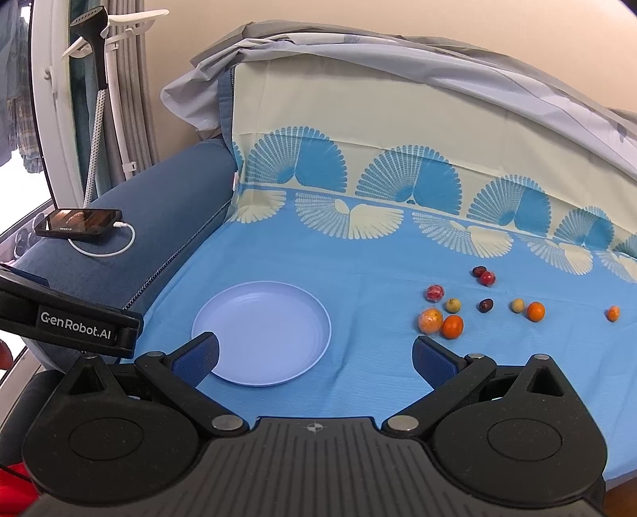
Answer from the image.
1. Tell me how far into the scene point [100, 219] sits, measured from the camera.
14.6 inches
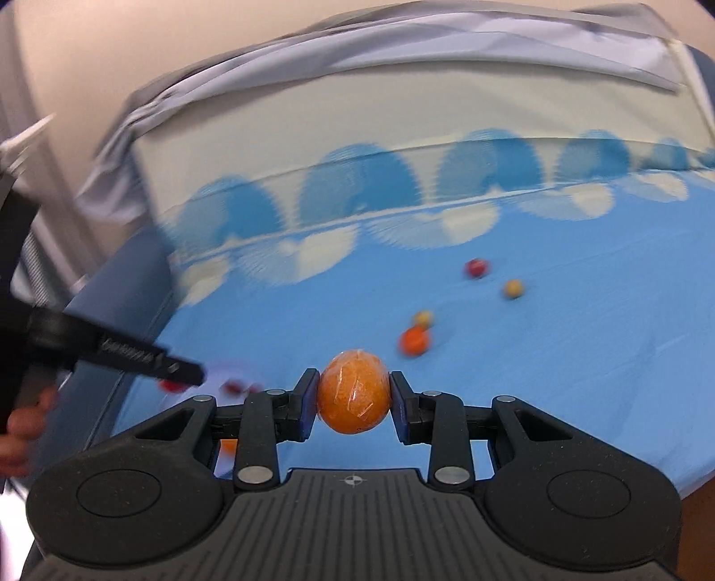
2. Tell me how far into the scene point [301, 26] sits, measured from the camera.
24.2 inches
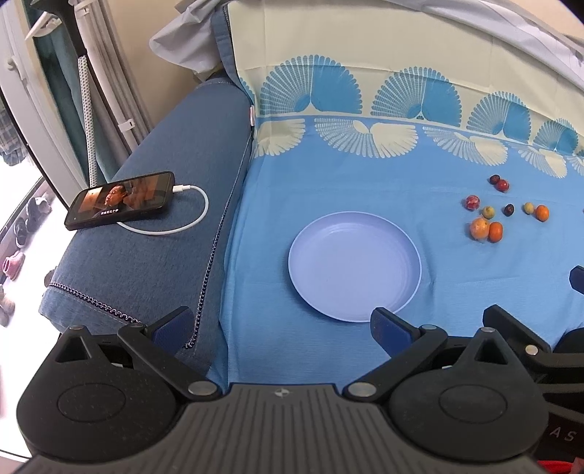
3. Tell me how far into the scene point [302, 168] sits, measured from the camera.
23.3 inches
